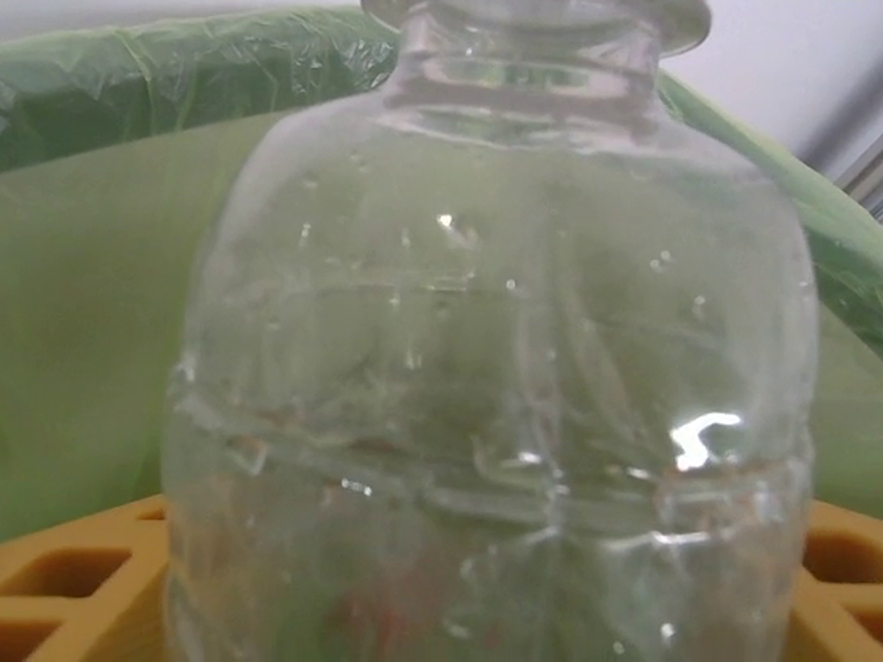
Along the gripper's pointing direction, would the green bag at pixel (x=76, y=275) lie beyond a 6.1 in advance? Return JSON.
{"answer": false}
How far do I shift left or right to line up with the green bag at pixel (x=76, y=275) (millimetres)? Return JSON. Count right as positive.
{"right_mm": -97}
